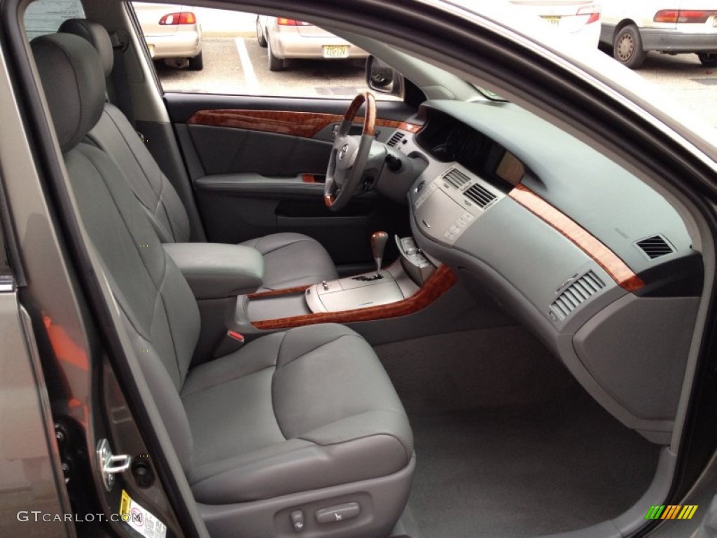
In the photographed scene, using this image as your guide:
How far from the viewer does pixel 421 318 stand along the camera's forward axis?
7.57 feet

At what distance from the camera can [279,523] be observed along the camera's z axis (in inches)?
53.9

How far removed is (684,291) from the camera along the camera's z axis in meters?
1.41

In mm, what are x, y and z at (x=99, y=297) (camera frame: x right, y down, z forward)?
(-353, 39, 977)

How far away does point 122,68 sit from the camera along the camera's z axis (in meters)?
2.82

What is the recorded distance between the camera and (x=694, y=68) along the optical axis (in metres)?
6.70

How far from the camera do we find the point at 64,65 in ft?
3.74

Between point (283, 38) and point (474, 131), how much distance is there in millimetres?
2424

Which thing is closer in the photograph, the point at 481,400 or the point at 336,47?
the point at 481,400

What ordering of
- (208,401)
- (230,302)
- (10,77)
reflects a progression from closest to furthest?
(10,77), (208,401), (230,302)

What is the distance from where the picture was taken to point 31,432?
902 millimetres

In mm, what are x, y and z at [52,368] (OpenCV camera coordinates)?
(-391, 126, 915)

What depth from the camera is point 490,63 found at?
42.1 inches

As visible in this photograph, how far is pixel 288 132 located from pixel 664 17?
4722 millimetres

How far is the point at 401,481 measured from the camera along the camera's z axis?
1425 mm

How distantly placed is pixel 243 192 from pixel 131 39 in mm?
730

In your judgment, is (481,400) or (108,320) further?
(481,400)

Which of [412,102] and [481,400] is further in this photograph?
[412,102]

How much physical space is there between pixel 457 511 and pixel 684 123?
1185mm

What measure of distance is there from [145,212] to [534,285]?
1019 millimetres

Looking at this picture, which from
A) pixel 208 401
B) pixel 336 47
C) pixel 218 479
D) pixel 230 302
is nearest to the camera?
pixel 218 479

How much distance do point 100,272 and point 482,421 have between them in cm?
154

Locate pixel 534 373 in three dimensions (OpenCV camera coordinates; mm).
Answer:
(571, 339, 2324)
